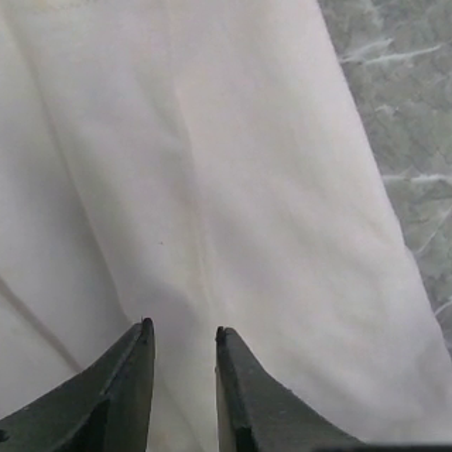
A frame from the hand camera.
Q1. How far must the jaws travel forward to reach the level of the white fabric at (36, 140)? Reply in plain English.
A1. Still 4.6 cm.

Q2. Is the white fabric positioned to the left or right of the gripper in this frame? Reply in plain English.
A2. Hmm, left.

